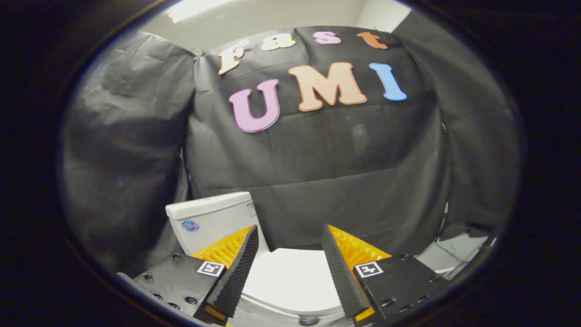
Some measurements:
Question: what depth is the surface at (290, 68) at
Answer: 678 mm

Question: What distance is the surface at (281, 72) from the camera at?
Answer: 690 mm

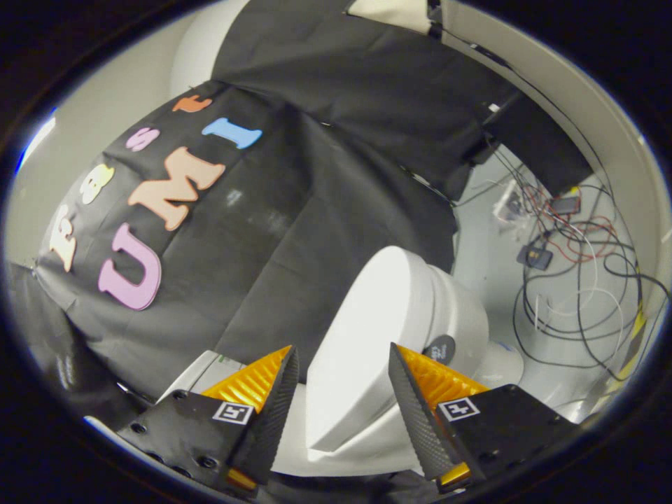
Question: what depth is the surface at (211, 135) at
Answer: 760 mm

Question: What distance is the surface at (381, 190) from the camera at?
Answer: 840 mm

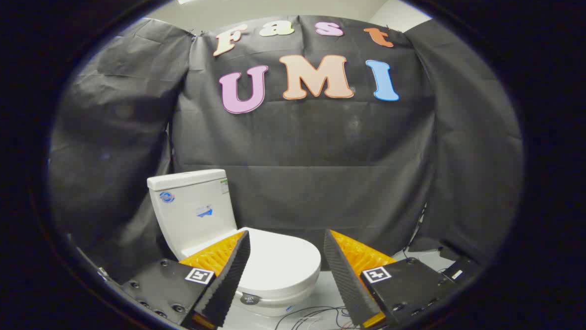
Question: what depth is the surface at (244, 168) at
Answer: 791 mm

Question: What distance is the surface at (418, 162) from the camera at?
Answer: 624 mm

